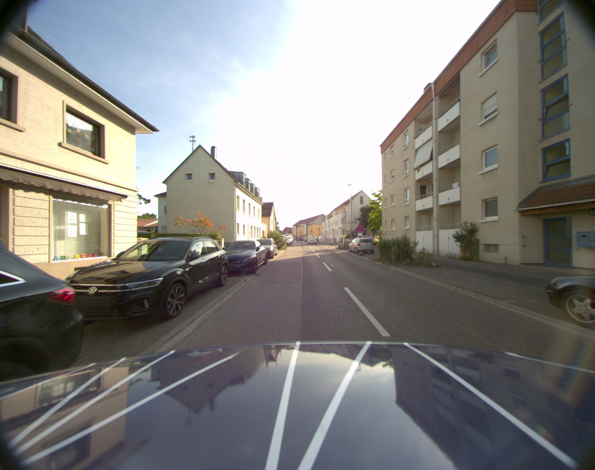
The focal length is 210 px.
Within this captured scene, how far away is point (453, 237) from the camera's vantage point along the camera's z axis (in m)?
14.1

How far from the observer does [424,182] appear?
18733mm

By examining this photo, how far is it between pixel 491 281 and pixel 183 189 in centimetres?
2719

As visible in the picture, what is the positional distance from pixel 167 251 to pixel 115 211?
6373mm

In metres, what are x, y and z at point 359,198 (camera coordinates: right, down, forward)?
(15.83, -10.12, 54.05)

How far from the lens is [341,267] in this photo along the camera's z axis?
11.6 metres

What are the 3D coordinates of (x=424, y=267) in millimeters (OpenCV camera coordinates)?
(6420, 1508, 10631)

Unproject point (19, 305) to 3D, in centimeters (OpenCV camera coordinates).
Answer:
(-223, 54, 167)

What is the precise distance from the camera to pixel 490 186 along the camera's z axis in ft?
37.1

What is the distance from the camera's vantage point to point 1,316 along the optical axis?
5.07 ft

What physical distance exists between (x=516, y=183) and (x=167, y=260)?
1491 centimetres

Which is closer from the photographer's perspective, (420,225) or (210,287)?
(210,287)

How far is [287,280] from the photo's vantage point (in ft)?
26.4

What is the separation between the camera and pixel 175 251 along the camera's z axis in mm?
4931

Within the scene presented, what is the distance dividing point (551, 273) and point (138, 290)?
14476mm

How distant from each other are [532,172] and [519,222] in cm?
239

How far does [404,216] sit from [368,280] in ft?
50.2

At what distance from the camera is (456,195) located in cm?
1376

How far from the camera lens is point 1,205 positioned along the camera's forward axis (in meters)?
5.63

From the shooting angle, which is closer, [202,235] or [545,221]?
[545,221]

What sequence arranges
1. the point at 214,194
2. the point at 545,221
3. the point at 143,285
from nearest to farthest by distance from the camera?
the point at 143,285 < the point at 545,221 < the point at 214,194

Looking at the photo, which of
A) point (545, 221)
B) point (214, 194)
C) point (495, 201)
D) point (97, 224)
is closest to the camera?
point (97, 224)

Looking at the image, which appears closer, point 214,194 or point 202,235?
point 202,235
